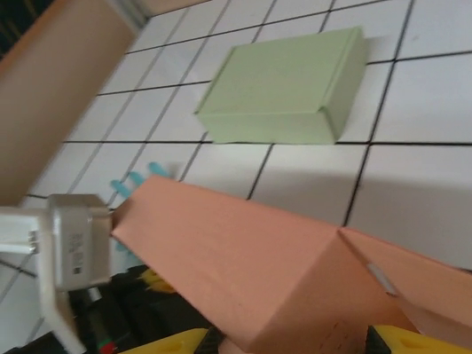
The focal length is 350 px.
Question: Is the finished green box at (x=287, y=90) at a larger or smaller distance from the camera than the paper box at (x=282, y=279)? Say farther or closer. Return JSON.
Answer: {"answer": "farther"}

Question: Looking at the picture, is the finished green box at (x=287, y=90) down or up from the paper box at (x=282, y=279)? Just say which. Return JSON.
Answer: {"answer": "up"}

